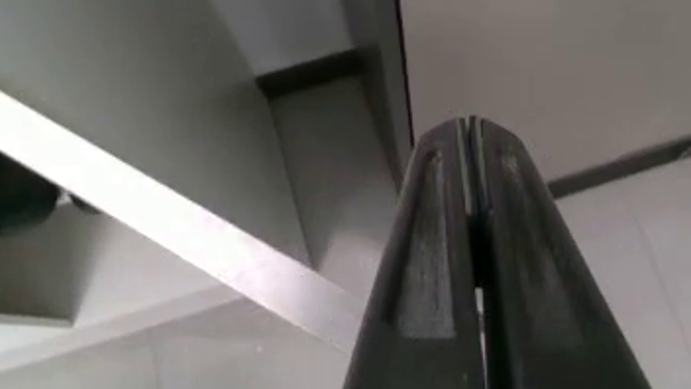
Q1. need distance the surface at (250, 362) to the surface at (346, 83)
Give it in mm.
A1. 500

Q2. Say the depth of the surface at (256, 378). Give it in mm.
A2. 1058

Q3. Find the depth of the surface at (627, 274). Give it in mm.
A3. 1012

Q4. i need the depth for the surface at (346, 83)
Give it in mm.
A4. 1144

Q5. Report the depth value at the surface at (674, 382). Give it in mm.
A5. 971

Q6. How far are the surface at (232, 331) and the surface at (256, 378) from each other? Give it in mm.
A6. 84

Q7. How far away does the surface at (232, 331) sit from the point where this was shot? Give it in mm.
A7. 1067

